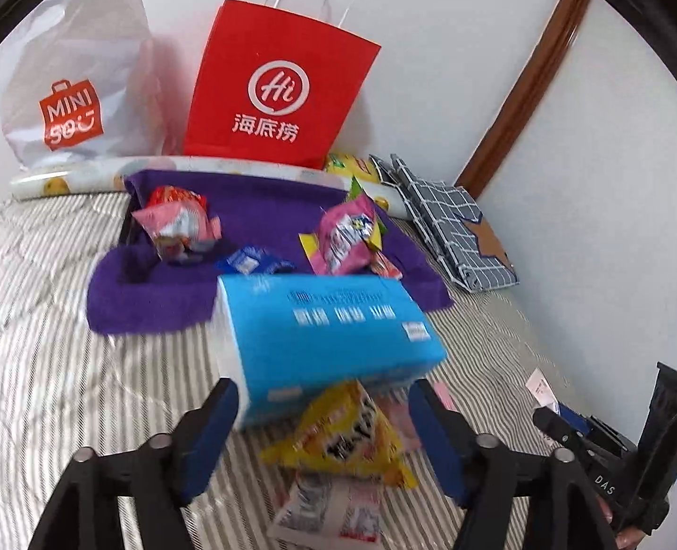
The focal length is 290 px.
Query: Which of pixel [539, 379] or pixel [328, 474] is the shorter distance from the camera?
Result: pixel [328, 474]
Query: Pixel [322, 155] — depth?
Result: roughly 44.2 cm
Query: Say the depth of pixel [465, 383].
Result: roughly 27.1 cm
